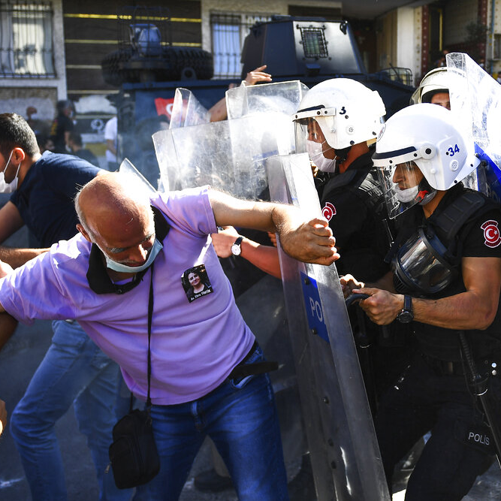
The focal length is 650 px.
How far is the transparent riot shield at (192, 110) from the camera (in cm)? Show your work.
Endpoints: (183, 88), (183, 127)
Physical span ≈ 18.5 cm
Span in pixels = 127 − 88 = 39 px
Distance from the camera = focal length × physical span ÷ span in pixels = 650 × 18.5 ÷ 39 = 308.3 cm
